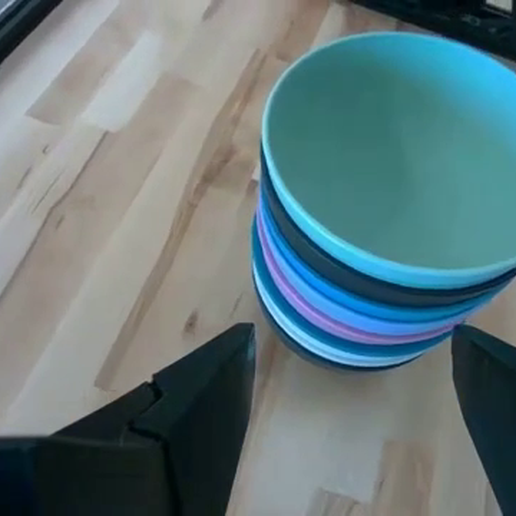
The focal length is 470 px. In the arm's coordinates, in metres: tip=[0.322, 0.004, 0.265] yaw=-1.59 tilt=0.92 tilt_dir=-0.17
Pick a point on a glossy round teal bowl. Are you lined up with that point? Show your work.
Glossy round teal bowl: pixel (427, 188)
Going straight down, the gripper lands at: (250, 486)
Offset right in the image ≈ 0.071 m
Offset up in the image ≈ 0.129 m
Image right, in the arm's axes = (cos(yaw), sin(yaw)) = (cos(-1.59), sin(-1.59)) = (-0.019, -1.000)
Image up, in the arm's axes = (-sin(yaw), cos(yaw)) = (1.000, -0.019)
Move = offset right × image right + offset up × image up = 0.071 × (-0.019, -1.000) + 0.129 × (1.000, -0.019) = (0.128, -0.073) m
Goal = tip + move = (0.322, 0.004) + (0.128, -0.073) = (0.450, -0.069) m
Distance to move = √(0.128² + (-0.073)²) = 0.147 m
Lined up (within 0.02 m)? 0.147 ≥ 0.02, so no
